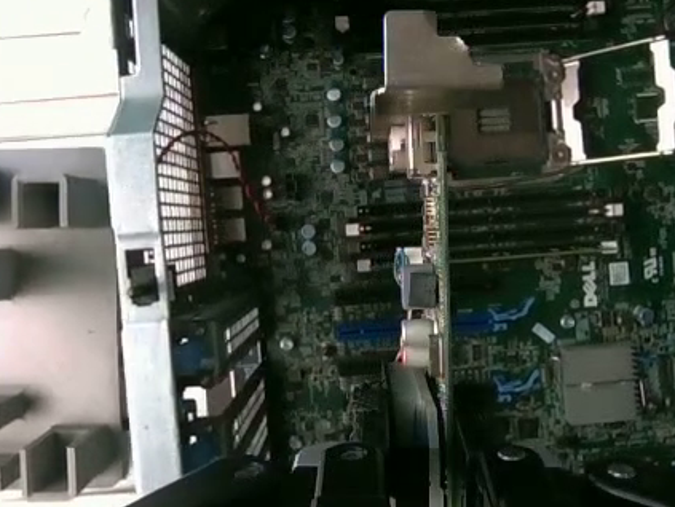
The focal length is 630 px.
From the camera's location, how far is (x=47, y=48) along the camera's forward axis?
39.2 centimetres

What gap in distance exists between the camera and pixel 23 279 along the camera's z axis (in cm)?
39.5

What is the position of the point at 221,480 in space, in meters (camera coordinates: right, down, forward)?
(-0.018, 0.035, 0.100)

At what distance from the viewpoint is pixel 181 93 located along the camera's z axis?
0.312 metres

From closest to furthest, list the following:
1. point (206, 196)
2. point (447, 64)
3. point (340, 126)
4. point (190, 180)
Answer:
point (447, 64) → point (190, 180) → point (206, 196) → point (340, 126)

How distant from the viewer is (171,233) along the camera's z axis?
0.923ft

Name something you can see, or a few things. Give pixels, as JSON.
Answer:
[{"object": "card", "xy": [438, 314]}]

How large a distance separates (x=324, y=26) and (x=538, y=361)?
0.231 meters

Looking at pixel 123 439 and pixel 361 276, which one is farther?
pixel 123 439

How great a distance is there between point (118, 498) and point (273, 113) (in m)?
0.253

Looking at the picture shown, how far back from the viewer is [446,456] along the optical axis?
13.1 centimetres

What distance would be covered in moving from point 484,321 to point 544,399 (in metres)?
0.060

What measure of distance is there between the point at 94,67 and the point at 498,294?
11.05 inches

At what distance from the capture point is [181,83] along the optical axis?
0.313m

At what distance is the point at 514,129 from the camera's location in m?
0.355

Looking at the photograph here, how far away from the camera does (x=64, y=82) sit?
0.392 meters

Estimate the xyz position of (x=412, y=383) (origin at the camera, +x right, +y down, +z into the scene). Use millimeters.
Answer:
(18, 31, 150)

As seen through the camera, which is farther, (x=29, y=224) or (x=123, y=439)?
(x=123, y=439)
